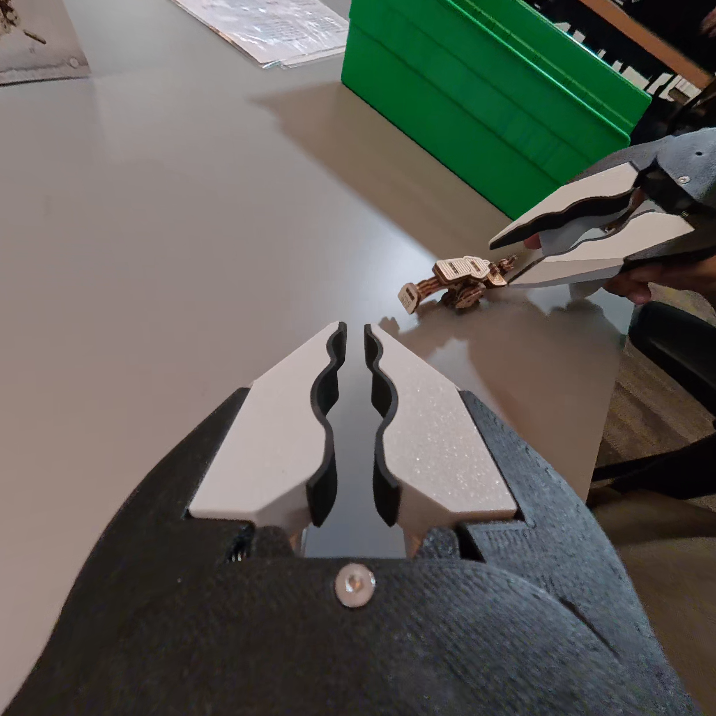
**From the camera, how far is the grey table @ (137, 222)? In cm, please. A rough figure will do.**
19 centimeters.

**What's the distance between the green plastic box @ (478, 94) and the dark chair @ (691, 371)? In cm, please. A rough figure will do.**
It's about 29 centimeters.

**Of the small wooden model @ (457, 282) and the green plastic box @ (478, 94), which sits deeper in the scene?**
the green plastic box

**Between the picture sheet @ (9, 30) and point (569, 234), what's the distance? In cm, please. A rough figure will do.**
Roughly 39 centimeters.

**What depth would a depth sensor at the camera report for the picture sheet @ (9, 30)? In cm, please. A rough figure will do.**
Maybe 20 centimeters.

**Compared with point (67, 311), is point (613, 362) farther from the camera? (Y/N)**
Y

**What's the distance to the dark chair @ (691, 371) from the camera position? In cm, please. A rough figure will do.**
Somewhere near 27 centimeters.

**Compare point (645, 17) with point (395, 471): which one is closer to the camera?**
Point (395, 471) is in front.

